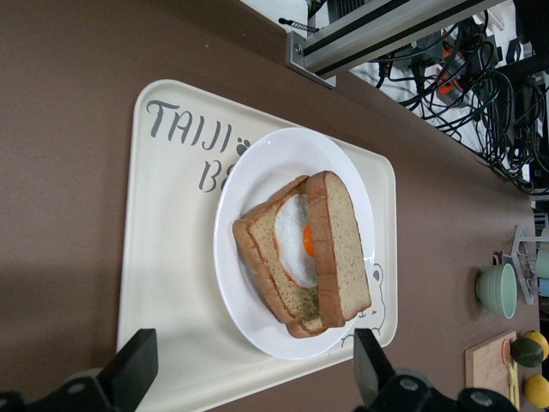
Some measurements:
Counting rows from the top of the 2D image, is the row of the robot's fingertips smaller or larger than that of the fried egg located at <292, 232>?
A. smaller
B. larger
B.

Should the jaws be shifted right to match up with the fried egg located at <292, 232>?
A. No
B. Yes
B.

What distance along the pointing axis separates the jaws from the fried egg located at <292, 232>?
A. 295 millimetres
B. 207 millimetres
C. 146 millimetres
C.

